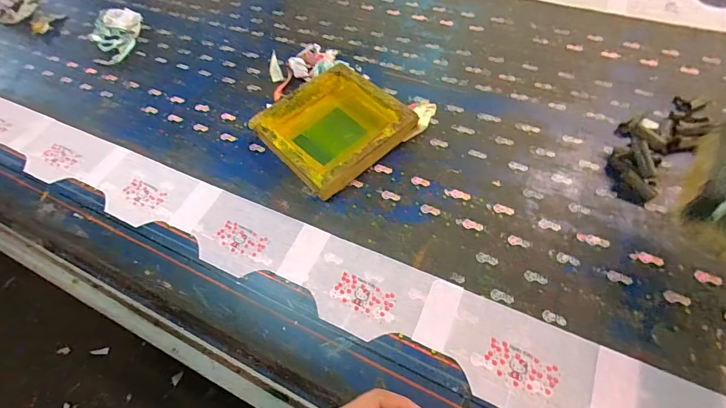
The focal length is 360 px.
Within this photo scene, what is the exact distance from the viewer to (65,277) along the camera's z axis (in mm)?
670

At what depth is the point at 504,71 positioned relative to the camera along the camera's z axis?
84.0 centimetres

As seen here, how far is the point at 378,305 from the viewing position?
56.9 cm

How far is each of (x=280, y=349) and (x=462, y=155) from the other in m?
0.48

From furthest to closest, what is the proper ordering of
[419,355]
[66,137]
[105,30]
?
[105,30] → [66,137] → [419,355]

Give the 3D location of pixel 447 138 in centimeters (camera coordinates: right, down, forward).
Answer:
(17.2, -13.4, 74.1)

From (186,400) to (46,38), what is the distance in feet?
4.67

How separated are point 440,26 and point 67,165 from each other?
95.3 centimetres

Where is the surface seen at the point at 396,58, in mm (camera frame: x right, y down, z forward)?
(84, -363, 906)

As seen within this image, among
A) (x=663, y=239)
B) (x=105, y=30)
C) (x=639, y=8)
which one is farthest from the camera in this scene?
(x=105, y=30)

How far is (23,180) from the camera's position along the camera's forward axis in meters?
0.83

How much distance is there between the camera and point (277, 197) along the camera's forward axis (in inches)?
27.42

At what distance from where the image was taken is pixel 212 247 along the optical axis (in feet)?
2.12

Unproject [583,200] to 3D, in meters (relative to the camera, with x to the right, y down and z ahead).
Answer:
(0.385, -0.007, 0.637)

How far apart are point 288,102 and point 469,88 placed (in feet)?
1.32

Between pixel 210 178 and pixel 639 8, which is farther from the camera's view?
pixel 639 8

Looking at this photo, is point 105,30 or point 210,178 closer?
point 210,178

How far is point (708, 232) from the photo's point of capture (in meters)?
0.37

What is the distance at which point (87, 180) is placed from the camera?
2.511ft

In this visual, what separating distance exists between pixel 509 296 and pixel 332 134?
1.530 feet

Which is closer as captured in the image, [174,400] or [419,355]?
[419,355]

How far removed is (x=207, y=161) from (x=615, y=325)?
2.561ft

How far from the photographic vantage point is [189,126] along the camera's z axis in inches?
33.01
